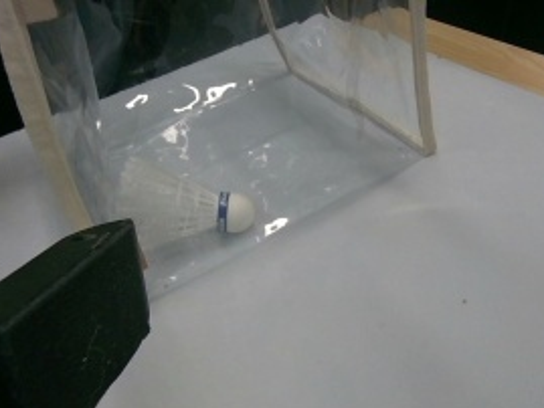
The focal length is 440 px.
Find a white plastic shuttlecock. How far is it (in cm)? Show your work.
Location: (174, 209)
Edges: (117, 194), (224, 232)
Apparent span = √((224 − 117)² + (232 − 194)²) = 114 px
Physical span ≈ 6.8 cm
Distance from the camera = focal length × physical span ÷ apparent span = 440 × 6.8 ÷ 114 = 26.2 cm
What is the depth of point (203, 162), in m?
0.36
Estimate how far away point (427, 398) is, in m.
0.21
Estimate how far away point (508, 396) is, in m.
0.20
